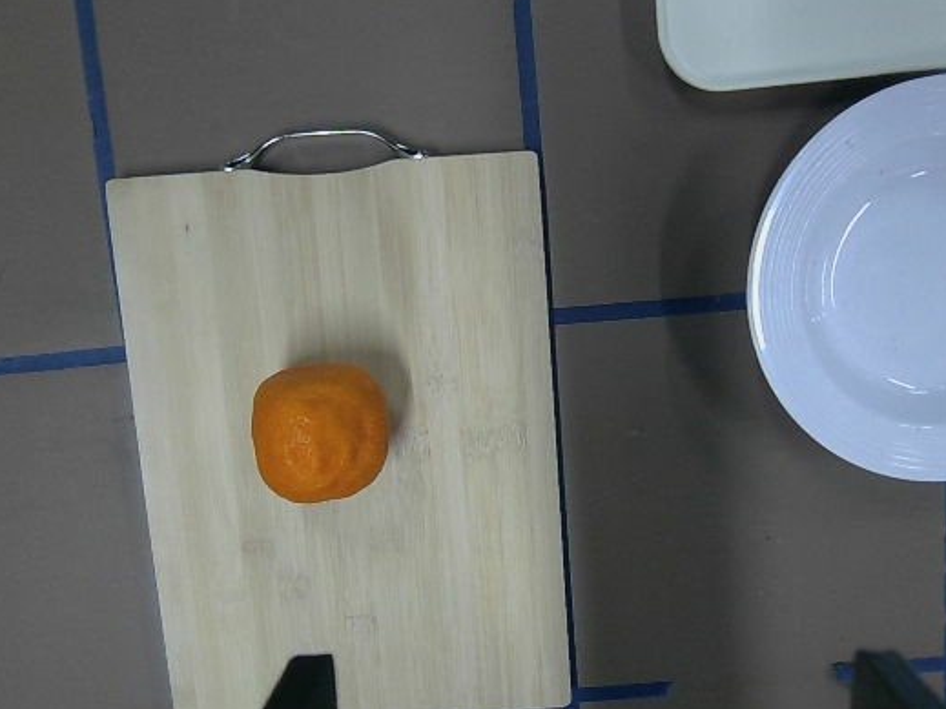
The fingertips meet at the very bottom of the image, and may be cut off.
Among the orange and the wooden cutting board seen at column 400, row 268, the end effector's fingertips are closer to the orange.
